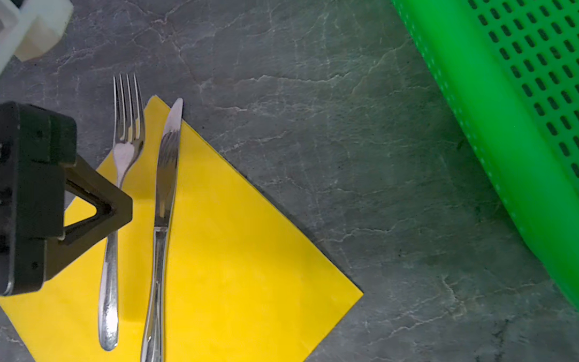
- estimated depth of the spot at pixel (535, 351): 207 millimetres
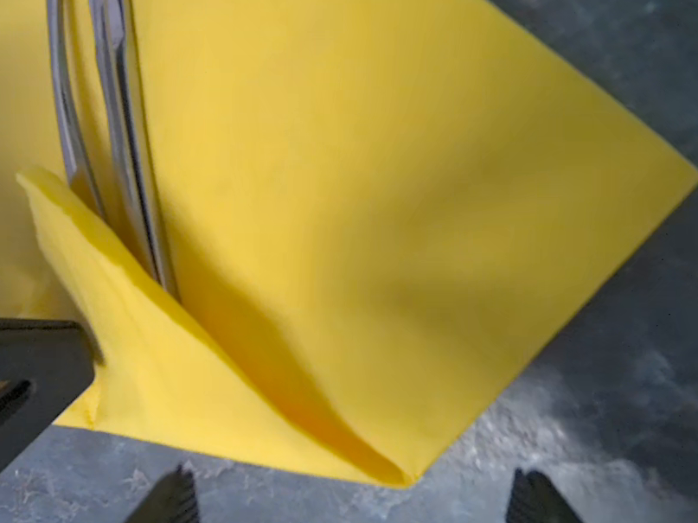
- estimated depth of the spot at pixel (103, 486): 196 millimetres
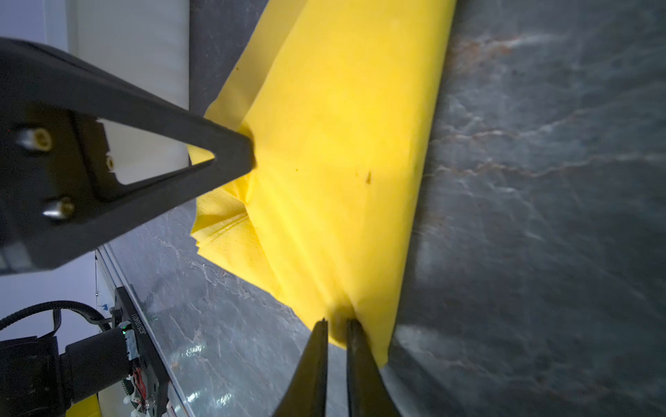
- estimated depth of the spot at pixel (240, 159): 104 millimetres
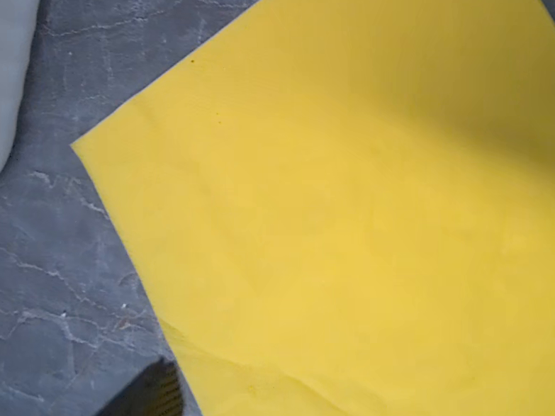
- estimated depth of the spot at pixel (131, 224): 237 millimetres
